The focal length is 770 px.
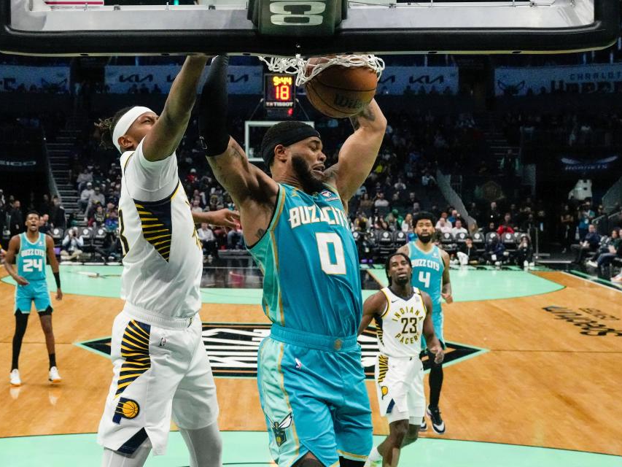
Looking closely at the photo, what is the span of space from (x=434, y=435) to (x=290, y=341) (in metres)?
3.61

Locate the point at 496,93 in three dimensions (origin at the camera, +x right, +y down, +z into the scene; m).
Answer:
(7.71, -5.81, 31.90)

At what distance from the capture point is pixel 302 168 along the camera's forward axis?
3496 millimetres

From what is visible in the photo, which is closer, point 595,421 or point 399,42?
point 399,42

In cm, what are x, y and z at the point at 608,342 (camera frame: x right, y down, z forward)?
(406, 149, 1046)

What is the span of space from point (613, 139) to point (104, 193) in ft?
58.7

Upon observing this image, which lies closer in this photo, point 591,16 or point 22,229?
point 591,16

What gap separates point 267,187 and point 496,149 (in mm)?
28288

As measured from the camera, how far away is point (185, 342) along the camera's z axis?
149 inches

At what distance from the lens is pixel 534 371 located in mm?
8769

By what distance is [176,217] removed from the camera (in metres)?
3.80

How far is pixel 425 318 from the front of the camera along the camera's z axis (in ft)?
19.2

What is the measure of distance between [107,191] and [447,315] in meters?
15.7

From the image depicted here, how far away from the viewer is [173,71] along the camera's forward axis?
31.1m

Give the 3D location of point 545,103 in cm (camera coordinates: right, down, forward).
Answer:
(959, -529, 3133)

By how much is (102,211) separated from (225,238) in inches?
143

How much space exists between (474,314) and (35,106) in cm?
2396

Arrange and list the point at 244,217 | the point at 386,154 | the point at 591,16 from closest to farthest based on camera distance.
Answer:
the point at 591,16, the point at 244,217, the point at 386,154

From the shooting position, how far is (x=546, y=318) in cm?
1231

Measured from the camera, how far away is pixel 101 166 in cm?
2882

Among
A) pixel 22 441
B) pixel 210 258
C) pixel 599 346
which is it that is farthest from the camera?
pixel 210 258

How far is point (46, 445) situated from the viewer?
19.4 feet

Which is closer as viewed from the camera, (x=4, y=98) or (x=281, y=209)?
(x=281, y=209)
